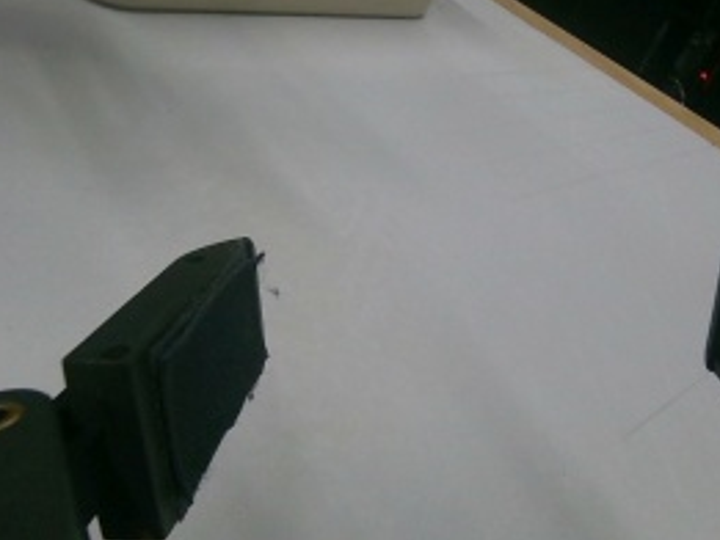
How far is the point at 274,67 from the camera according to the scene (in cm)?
34.4

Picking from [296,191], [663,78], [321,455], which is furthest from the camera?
[663,78]

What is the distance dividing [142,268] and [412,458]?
110mm

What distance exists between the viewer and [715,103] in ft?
5.884

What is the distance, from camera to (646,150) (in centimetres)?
37.4

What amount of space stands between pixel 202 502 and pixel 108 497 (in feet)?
0.300

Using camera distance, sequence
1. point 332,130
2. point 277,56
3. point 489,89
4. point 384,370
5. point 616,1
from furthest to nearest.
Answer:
1. point 616,1
2. point 489,89
3. point 277,56
4. point 332,130
5. point 384,370

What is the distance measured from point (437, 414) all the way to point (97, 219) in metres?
0.138

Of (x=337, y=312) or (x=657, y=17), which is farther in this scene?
(x=657, y=17)

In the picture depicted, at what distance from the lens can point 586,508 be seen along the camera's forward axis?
173 millimetres

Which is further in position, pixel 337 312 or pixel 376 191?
pixel 376 191

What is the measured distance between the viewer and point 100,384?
0.068 meters

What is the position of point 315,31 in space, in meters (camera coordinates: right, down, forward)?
(-0.028, -0.157, 0.397)

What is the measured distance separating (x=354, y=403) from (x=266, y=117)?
0.560 ft

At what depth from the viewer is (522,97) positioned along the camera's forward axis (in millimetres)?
393

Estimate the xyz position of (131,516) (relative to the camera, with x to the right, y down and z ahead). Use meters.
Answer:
(-0.026, 0.028, 0.072)

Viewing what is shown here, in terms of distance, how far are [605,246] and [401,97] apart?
0.149 metres

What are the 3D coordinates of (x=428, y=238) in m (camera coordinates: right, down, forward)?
(0.030, -0.014, 0.256)

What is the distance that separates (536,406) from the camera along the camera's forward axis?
0.198m

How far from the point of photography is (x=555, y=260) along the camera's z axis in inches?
10.33

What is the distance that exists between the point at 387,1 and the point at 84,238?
30.4 cm

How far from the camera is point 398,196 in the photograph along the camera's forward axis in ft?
0.898

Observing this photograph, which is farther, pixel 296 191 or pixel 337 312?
pixel 296 191
